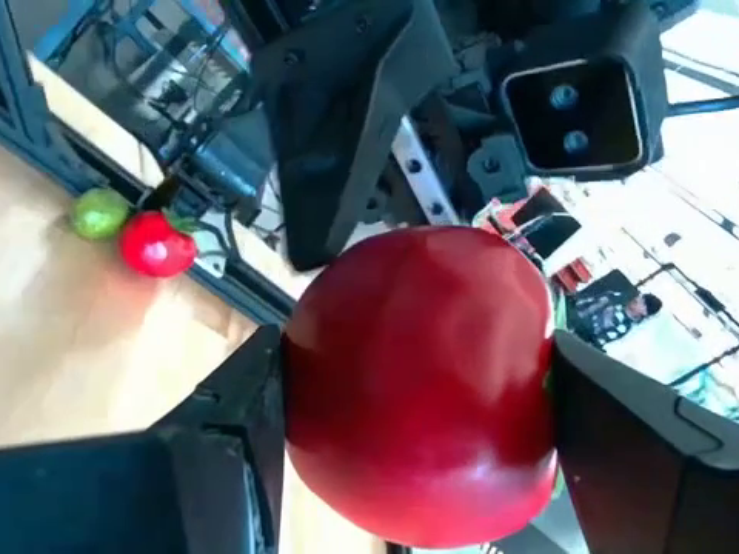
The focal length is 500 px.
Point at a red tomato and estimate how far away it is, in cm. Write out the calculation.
Pixel: (157, 248)
Edge pixels: (126, 224), (184, 270)
Span in pixels = sqrt((184 - 126)^2 + (270 - 224)^2) = 74 px
Physical span ≈ 6.9 cm
Distance = focal length * physical span / span in pixels = 500 * 6.9 / 74 = 46.6 cm
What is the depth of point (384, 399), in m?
0.088
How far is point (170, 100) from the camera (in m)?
2.559
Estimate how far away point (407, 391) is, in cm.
8.7
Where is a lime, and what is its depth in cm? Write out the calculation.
Pixel: (99, 213)
Edge pixels: (87, 237), (111, 189)
Span in pixels = sqrt((111 - 87)^2 + (237 - 189)^2) = 54 px
Physical span ≈ 5.2 cm
Distance = focal length * physical span / span in pixels = 500 * 5.2 / 54 = 48.1 cm
